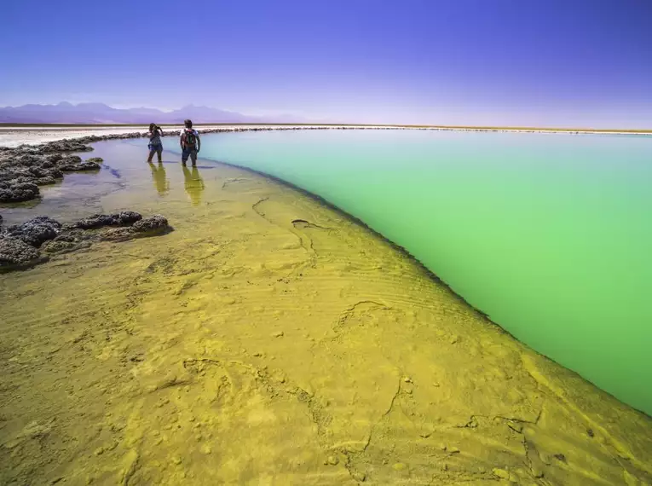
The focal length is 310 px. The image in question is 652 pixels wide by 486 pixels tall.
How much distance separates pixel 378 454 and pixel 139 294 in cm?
331

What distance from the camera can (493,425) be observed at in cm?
257

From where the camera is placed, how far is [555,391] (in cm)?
304

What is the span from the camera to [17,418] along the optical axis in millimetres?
2271

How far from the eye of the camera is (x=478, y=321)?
418 cm

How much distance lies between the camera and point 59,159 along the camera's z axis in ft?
46.1

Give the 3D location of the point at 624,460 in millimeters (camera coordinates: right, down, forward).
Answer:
(2378, 1736, 2449)

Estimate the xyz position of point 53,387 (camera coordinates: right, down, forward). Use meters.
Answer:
(-2.25, 1.19, 2.53)

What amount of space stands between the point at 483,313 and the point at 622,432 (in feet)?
6.20

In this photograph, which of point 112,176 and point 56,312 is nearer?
point 56,312

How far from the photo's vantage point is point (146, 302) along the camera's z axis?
372 cm

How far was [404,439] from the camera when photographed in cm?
238

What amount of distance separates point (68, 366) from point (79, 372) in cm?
15

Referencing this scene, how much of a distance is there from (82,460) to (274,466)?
1265mm

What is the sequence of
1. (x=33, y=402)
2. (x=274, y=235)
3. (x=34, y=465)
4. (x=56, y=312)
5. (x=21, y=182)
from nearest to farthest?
(x=34, y=465) < (x=33, y=402) < (x=56, y=312) < (x=274, y=235) < (x=21, y=182)

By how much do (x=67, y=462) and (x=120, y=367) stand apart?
0.85 metres

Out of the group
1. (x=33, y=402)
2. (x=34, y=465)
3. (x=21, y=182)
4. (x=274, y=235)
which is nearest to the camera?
(x=34, y=465)

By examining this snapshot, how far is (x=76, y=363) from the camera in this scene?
2775 mm

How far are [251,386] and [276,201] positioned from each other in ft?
22.0

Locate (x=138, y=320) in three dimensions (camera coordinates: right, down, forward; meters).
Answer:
(-2.08, 0.86, 3.41)

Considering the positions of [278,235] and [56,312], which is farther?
[278,235]

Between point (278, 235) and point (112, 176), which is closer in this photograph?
point (278, 235)

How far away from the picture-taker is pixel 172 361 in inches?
113
